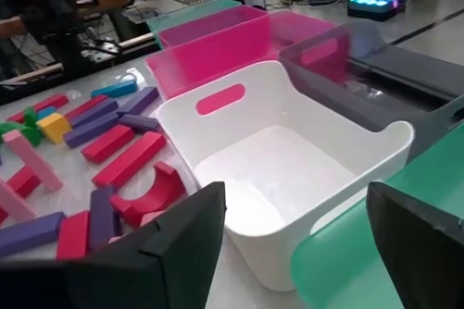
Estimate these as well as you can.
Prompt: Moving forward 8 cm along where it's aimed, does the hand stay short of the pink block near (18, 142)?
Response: yes

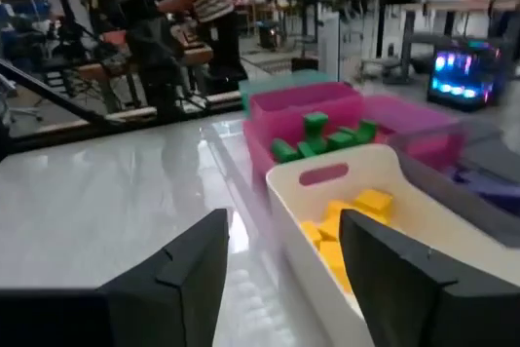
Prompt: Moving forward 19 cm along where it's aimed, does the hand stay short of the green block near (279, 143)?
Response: yes

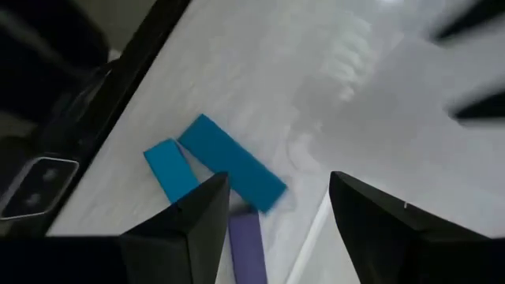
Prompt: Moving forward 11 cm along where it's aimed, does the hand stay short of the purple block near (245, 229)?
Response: no

